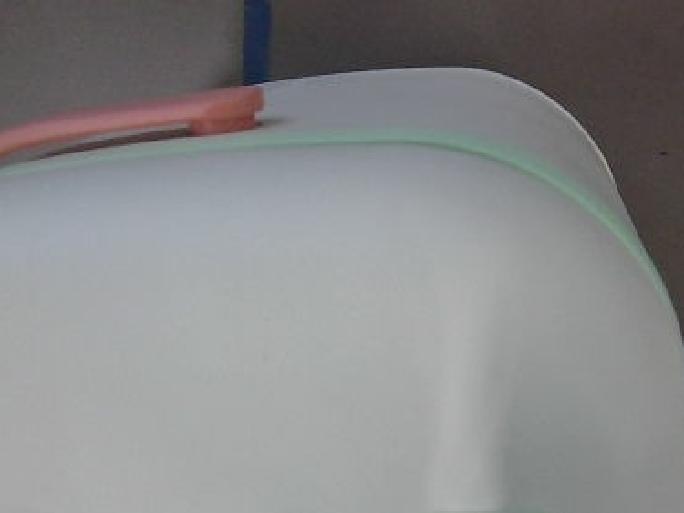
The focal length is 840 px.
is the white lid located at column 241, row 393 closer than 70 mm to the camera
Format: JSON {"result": false}
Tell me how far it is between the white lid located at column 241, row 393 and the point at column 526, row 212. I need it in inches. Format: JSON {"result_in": 2.4}
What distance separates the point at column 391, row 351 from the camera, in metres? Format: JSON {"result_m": 0.143}
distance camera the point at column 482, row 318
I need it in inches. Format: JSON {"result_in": 5.5}
